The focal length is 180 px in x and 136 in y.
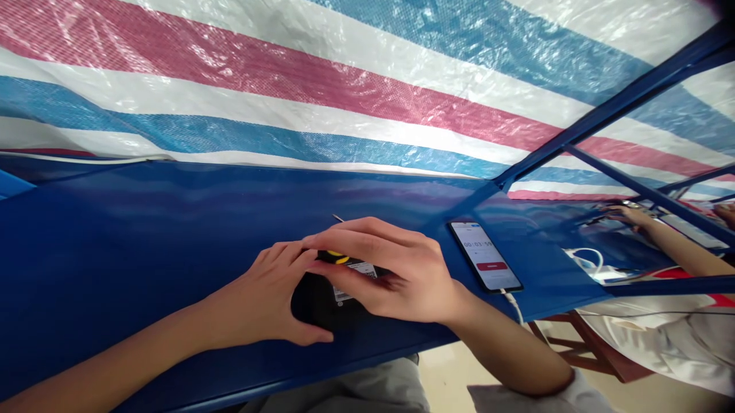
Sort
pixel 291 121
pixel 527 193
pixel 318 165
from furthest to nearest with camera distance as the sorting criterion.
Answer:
pixel 527 193
pixel 318 165
pixel 291 121

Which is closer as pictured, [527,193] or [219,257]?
[219,257]

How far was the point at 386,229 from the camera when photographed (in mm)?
116

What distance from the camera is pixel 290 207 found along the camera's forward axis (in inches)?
19.72

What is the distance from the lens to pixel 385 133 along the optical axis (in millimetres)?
379

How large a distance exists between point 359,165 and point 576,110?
44.8 cm

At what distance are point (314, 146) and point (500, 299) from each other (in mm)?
466

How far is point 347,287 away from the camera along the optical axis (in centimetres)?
11.4

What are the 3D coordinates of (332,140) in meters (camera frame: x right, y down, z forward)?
(-0.068, -0.175, 0.357)

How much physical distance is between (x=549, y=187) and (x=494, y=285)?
2.460ft

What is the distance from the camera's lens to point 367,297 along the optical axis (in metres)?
0.114

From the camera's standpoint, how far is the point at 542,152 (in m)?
0.438

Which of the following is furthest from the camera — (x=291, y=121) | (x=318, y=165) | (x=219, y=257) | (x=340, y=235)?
(x=219, y=257)

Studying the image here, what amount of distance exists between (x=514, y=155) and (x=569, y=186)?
560 millimetres

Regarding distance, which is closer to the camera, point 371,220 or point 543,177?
point 371,220

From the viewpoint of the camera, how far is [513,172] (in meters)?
0.500

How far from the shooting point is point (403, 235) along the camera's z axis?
0.385ft

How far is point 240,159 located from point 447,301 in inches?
16.89

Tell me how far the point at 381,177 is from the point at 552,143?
406 millimetres

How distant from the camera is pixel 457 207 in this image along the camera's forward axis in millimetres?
644

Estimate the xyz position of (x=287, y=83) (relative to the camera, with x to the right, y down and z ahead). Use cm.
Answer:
(-11.6, -24.1, 26.5)

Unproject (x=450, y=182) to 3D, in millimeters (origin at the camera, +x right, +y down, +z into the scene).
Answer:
(270, -108, 578)
